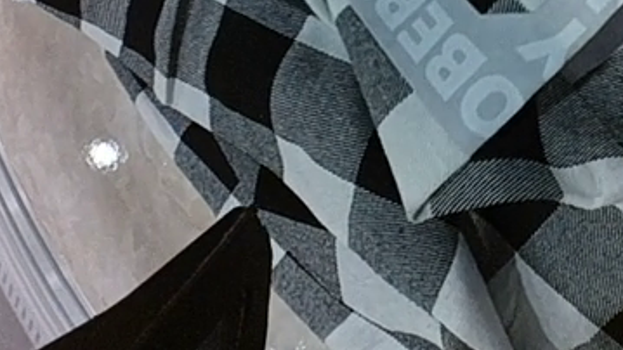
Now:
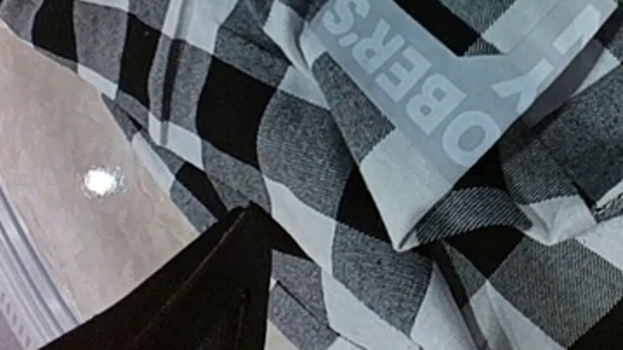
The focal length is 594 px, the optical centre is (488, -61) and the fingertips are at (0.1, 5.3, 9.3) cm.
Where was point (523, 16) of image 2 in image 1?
out of view
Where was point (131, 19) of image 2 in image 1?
out of view
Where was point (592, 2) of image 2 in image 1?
out of view
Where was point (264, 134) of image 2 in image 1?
[279, 89]
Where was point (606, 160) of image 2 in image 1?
out of view
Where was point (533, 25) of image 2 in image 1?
out of view
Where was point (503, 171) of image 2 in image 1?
[542, 132]
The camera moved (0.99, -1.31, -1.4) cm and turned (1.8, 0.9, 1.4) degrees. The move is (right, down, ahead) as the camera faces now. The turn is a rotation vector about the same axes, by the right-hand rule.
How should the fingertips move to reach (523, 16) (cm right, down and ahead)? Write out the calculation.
Match in image 1: out of view, so can't triangulate
Depth by eye ≈ 18.0 cm
Right of the camera = (x − centre x) × depth / focal length = (523 − 488) × 18.0 / 594 = 1.1 cm
Down from the camera = (y − centre y) × depth / focal length = (16 − (-61)) × 18.0 / 594 = 2.3 cm
Offset = (right, down, depth) − fingertips = (1.1, 2.3, 18.0) − (0.1, 5.3, 9.3) = (1.0, -3.0, 8.7) cm
Between the fingers? no
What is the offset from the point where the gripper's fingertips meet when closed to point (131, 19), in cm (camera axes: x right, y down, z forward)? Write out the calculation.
Match in image 1: out of view, so can't triangulate
Depth by eye ≈ 24.5 cm
Right of the camera ≈ -17.0 cm
Down from the camera ≈ 3.8 cm
Offset = (right, down, depth) − fingertips = (-17.0, 3.8, 24.5) − (0.1, 5.3, 9.3) = (-17.1, -1.5, 15.2) cm
Between the fingers? no
